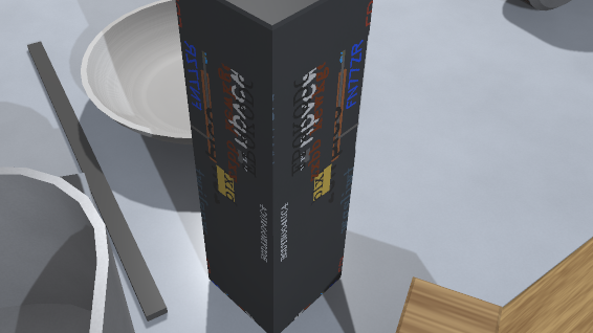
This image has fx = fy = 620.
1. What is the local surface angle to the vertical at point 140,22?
34°.
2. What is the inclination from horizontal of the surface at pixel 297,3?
0°.
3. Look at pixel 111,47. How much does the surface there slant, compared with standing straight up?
37°.
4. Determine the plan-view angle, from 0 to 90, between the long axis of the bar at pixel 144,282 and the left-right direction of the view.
60°.
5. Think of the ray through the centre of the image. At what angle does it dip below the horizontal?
45°.
